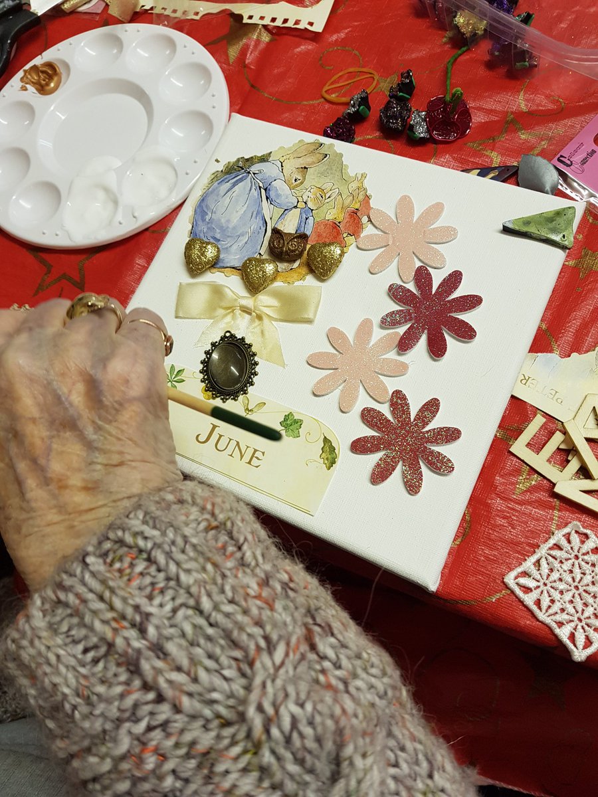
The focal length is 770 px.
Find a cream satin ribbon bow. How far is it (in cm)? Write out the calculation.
Position in the image: (248, 312)
Opposite edges: (176, 307), (315, 317)
Size in the image = sqrt((315 - 176)^2 + (317 - 307)^2) = 139 px
Real size: about 7.2 cm
Depth = focal length * real size / size in the image = 770 * 7.2 / 139 = 39.9 cm
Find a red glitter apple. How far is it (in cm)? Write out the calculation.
Position in the image: (447, 119)
Opposite edges: (444, 143), (454, 92)
Size in the image = sqrt((454 - 444)^2 + (143 - 92)^2) = 52 px
Real size: about 3.0 cm
Depth = focal length * real size / size in the image = 770 * 3.0 / 52 = 44.4 cm
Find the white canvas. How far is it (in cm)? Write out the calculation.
Position in the image: (363, 296)
Opposite edges: (385, 153), (398, 574)
Size in the image = sqrt((398 - 385)^2 + (574 - 153)^2) = 421 px
Real size: about 20.7 cm
Depth = focal length * real size / size in the image = 770 * 20.7 / 421 = 37.9 cm
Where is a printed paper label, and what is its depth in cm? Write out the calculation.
Position in the image: (254, 453)
Opposite edges: (169, 405), (330, 478)
Size in the image = sqrt((330 - 169)^2 + (478 - 405)^2) = 177 px
Real size: about 8.6 cm
Depth = focal length * real size / size in the image = 770 * 8.6 / 177 = 37.4 cm
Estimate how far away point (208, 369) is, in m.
0.395
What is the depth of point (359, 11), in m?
0.501
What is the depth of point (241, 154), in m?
0.442
